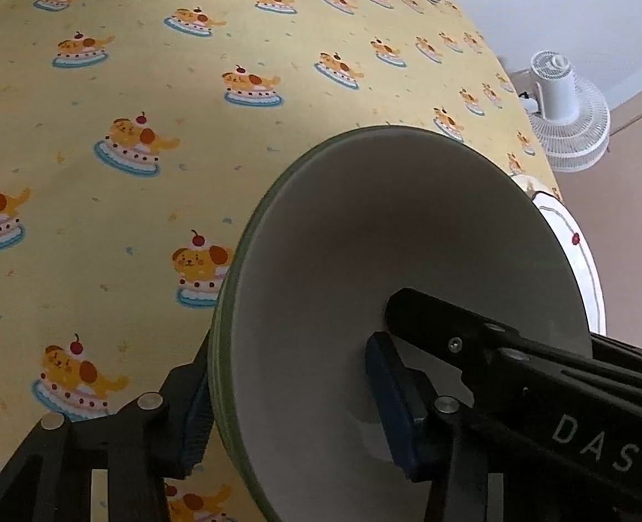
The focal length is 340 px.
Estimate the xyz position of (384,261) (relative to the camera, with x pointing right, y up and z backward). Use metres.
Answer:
(0.023, 0.000, -0.124)

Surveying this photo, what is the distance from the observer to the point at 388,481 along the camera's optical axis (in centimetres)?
10.4

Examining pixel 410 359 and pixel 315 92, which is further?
pixel 315 92

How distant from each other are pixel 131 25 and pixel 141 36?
16mm

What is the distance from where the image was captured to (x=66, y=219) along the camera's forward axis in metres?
0.121

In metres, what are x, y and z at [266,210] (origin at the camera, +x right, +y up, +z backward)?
(-0.011, 0.010, -0.065)

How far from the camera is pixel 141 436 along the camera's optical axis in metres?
0.060

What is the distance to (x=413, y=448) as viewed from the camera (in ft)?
0.230

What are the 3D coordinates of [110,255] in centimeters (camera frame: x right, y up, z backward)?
(-9.1, 0.2, -12.9)

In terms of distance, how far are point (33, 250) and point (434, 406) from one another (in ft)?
0.534

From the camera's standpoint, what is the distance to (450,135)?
0.899 ft

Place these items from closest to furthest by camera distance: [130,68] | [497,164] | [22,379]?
[22,379] < [130,68] < [497,164]

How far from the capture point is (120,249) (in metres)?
0.132

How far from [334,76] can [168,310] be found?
0.645 ft

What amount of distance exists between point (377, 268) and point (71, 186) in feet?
0.462

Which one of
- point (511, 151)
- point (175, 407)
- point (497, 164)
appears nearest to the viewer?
point (175, 407)

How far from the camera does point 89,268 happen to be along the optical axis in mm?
122

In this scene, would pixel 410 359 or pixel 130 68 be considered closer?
pixel 410 359

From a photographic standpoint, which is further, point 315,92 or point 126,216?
point 315,92

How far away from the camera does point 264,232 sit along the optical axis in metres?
0.066

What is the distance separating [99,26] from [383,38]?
0.830ft

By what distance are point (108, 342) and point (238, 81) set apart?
0.164m

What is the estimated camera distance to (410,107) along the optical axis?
0.848ft
